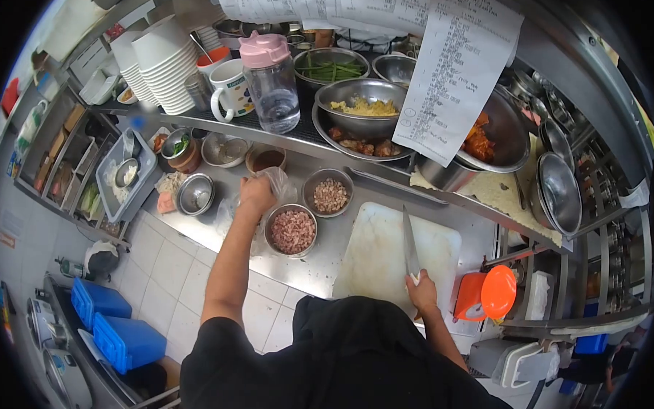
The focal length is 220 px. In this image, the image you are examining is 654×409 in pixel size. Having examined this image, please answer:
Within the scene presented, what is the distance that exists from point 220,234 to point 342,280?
40.7 cm

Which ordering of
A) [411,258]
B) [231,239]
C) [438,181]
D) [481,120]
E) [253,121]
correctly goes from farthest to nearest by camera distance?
1. [411,258]
2. [231,239]
3. [253,121]
4. [438,181]
5. [481,120]

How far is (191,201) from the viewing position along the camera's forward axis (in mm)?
750

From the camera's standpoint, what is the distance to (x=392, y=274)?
0.655 metres

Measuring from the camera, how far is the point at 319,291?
669 millimetres

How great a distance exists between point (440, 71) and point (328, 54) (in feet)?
1.150

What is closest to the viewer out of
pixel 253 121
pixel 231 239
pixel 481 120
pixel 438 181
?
pixel 481 120

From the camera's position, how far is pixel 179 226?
0.791 metres

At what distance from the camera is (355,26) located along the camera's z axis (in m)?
0.164

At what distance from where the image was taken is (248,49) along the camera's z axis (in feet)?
0.765

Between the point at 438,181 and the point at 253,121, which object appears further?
the point at 253,121

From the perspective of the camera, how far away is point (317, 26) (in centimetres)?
17.5

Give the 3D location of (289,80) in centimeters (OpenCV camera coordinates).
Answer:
(-5.8, -19.5, 30.8)

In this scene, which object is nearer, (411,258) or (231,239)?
(231,239)

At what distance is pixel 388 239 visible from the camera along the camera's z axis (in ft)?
2.302

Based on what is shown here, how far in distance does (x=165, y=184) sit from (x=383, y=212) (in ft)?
2.938

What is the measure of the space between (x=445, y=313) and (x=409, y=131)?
670mm

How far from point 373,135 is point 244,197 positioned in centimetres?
36.6

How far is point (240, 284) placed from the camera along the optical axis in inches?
17.20

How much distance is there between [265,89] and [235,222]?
0.984ft

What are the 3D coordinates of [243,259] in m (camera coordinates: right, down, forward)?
(-0.184, 0.120, 0.461)

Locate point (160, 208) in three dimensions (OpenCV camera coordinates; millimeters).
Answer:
(-705, 13, 757)

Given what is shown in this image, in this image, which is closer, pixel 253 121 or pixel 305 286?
pixel 253 121
